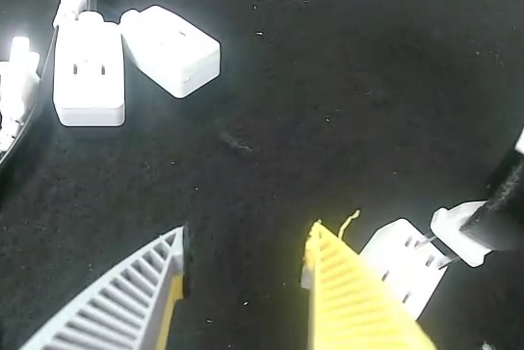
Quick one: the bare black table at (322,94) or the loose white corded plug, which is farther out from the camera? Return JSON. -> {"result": "bare black table"}
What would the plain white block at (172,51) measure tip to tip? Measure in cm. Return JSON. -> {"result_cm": 5.9}
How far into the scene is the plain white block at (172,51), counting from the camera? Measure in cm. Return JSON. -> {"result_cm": 21.6}
